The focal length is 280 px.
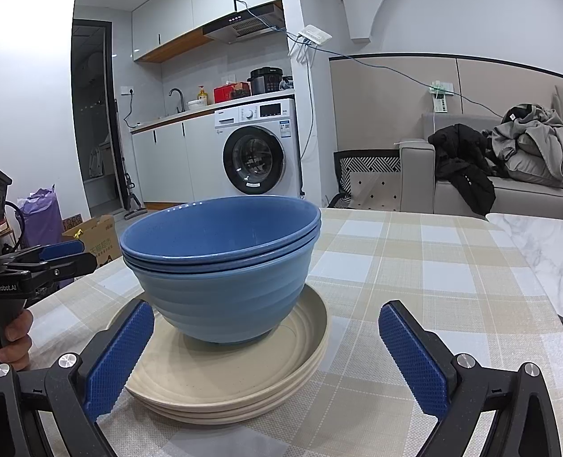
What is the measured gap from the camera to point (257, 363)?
0.219m

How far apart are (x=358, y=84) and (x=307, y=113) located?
2.271 feet

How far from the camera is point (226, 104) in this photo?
2.027 meters

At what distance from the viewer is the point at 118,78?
237.8 cm

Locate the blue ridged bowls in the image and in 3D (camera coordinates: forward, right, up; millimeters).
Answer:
(227, 275), at (167, -34, -29)

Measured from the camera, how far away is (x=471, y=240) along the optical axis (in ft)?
1.403

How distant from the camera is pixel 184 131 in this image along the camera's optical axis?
2.336 m

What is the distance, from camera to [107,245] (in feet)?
5.024

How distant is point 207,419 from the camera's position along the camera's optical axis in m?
0.151

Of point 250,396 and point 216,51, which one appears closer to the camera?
point 250,396

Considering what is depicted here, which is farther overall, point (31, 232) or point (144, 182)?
point (144, 182)

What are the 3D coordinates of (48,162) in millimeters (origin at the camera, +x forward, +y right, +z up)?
(1380, -1643, 467)

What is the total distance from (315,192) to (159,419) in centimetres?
189.3

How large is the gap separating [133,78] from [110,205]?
5.360 feet

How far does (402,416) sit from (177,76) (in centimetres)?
348.9

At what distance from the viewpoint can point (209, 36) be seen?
82.86 inches

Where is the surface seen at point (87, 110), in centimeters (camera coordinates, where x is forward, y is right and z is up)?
(254.5, -240.1, 148.6)

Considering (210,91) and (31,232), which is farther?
(210,91)
